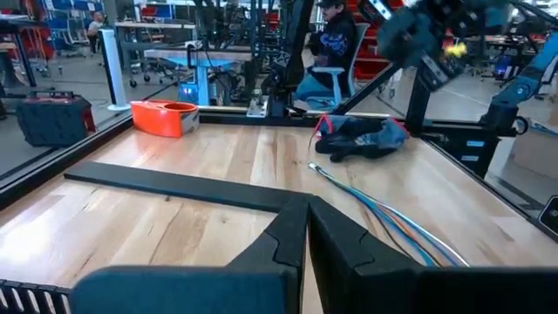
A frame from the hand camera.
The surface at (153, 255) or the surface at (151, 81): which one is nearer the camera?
the surface at (153, 255)
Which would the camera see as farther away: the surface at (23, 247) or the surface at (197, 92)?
the surface at (197, 92)
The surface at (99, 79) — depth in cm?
approx. 422 cm
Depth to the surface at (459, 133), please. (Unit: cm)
approx. 76 cm
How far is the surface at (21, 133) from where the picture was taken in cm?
approx. 293 cm
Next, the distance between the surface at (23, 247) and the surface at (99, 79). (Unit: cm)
approx. 479 cm
